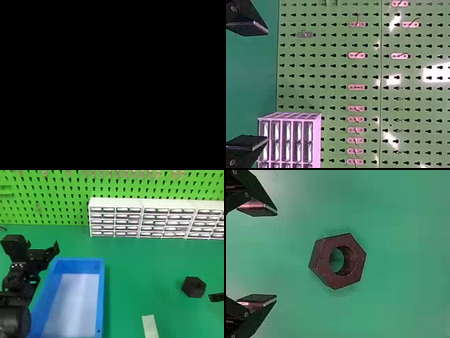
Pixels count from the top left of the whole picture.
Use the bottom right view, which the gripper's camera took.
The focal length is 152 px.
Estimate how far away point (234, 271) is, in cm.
23.7
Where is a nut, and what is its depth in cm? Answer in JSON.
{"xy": [352, 240], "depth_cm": 26.0}
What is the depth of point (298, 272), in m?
0.274
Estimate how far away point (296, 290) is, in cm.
27.3
